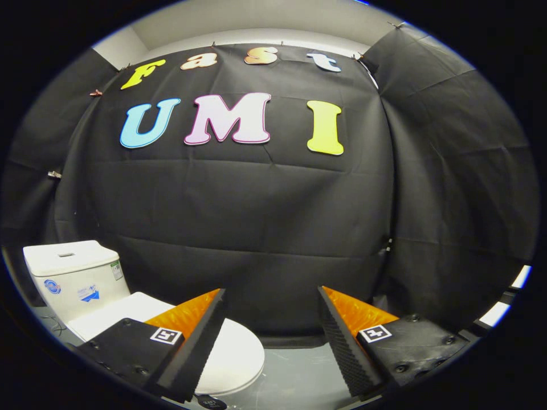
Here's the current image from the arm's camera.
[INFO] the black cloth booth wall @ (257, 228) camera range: 689 mm
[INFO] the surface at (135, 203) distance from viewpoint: 641 mm
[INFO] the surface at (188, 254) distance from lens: 651 mm
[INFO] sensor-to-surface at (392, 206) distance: 731 mm
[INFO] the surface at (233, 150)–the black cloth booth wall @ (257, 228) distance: 362 mm
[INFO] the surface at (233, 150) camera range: 704 mm
